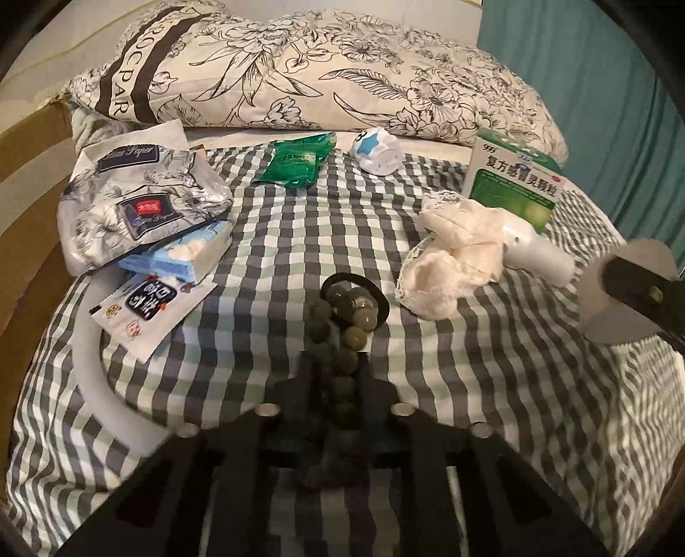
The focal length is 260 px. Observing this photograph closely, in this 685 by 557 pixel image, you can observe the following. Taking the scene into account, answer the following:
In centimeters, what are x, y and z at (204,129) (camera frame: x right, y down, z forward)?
(-21.4, -27.4, 34.1)

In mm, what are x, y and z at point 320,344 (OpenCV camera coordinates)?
(-6, 24, 123)

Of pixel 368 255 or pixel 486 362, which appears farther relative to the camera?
pixel 368 255

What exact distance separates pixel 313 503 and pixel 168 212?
16.4 centimetres

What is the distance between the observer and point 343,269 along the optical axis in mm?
162

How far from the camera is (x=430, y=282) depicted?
0.441ft

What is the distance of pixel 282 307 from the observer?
13.9 cm

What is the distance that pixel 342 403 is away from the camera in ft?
0.321

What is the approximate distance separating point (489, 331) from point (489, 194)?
13.4 cm

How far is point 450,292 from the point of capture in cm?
12.6

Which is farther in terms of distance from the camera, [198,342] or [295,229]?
[295,229]

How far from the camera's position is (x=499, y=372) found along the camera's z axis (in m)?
0.121

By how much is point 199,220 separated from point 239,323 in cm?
7.0

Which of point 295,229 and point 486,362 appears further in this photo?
point 295,229

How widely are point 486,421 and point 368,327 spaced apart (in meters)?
0.079

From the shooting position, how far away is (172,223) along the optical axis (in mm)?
127

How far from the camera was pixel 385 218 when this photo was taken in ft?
0.655
